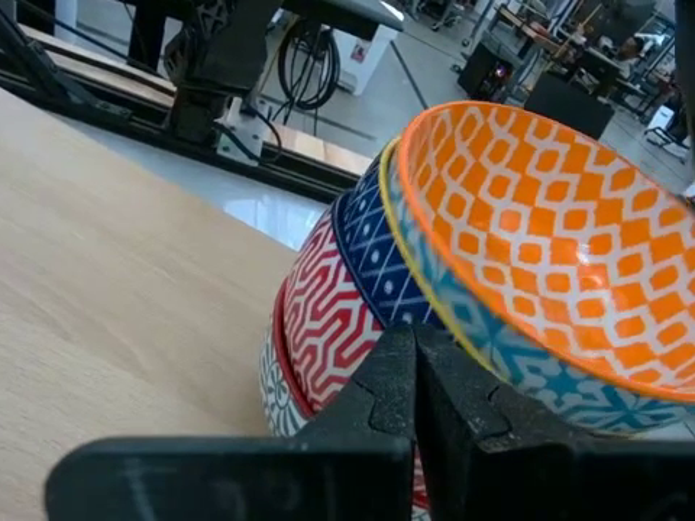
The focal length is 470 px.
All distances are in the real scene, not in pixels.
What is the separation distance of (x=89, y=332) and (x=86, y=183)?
109 mm

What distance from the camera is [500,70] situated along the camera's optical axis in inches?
150.24

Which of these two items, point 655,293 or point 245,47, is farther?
point 245,47

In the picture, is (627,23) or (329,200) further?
(627,23)

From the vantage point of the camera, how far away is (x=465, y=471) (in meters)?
0.062

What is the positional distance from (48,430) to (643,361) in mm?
210

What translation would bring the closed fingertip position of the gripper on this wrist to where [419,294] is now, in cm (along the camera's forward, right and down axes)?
(0.3, 0.1, -1.1)

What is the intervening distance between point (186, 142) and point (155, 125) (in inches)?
1.82

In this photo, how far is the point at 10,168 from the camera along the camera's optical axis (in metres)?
0.256

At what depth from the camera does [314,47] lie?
1637mm

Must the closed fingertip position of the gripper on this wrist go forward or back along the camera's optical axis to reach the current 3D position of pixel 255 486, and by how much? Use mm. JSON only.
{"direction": "back", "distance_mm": 74}

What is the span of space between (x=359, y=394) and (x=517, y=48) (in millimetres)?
4353

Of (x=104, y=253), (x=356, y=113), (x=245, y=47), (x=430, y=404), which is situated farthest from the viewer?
(x=356, y=113)

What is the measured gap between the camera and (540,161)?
189mm

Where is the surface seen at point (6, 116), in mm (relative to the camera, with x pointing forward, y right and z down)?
(284, -202, -85)

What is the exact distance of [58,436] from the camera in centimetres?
16.8

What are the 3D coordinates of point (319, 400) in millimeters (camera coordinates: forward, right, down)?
(135, -8, 40)

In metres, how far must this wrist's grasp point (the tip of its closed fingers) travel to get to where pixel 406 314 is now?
0.008

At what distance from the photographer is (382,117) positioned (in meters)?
3.063

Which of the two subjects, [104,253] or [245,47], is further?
[245,47]

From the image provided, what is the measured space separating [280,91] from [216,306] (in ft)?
5.419

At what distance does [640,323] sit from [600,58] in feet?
14.271

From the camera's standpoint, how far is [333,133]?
8.377 feet

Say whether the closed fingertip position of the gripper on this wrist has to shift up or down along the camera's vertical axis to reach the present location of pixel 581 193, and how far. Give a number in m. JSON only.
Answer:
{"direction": "up", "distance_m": 0.047}

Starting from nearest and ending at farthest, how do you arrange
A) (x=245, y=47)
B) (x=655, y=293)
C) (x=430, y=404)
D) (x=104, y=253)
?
(x=430, y=404) → (x=655, y=293) → (x=104, y=253) → (x=245, y=47)

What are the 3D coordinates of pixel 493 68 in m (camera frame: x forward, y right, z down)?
(3.822, 1.216, -1.598)

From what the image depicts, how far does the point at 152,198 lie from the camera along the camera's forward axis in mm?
286
